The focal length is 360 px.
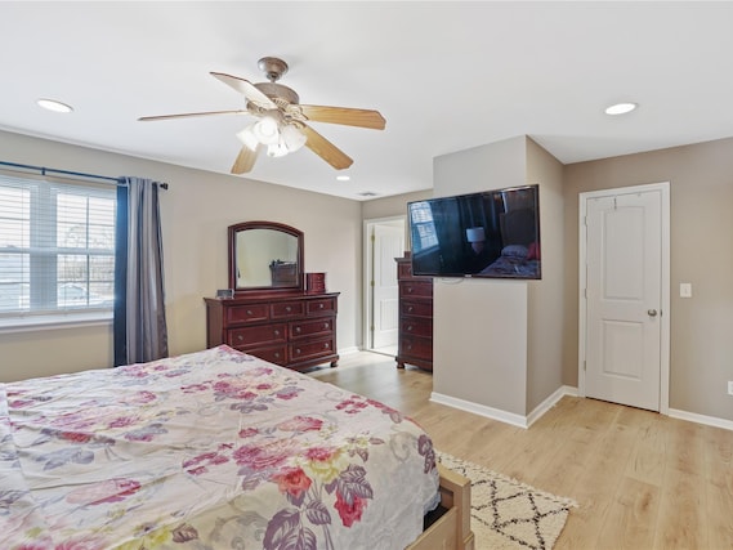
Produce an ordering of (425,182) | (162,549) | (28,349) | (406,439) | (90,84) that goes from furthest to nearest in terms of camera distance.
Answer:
(425,182), (28,349), (90,84), (406,439), (162,549)

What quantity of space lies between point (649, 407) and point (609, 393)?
1.02 ft

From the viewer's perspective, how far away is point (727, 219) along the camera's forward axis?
289 centimetres

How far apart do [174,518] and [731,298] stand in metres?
4.00

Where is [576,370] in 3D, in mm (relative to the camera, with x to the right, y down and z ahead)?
(2146, 974, 3632)

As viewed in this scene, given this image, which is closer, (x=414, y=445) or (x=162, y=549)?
(x=162, y=549)

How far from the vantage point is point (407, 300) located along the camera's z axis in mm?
4624

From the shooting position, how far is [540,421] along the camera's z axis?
303 cm

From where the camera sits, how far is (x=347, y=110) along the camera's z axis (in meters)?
1.72

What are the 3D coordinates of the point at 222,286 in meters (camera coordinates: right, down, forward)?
(-1.65, 0.13, 4.11)

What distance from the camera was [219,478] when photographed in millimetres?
1067

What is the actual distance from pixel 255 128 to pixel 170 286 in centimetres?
253

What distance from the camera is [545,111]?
8.00 feet

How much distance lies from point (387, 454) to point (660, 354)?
321 cm

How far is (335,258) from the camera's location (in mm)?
5321

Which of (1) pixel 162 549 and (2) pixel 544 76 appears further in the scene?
(2) pixel 544 76

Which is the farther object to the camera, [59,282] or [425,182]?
[425,182]

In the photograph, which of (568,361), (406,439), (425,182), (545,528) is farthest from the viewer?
(425,182)

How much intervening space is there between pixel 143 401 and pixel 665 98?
11.3 feet

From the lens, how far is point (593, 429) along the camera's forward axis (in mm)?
2884

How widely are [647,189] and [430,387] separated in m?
2.82

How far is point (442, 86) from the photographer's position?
6.96ft

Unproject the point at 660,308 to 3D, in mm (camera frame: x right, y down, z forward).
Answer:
(2640, 301, 3187)
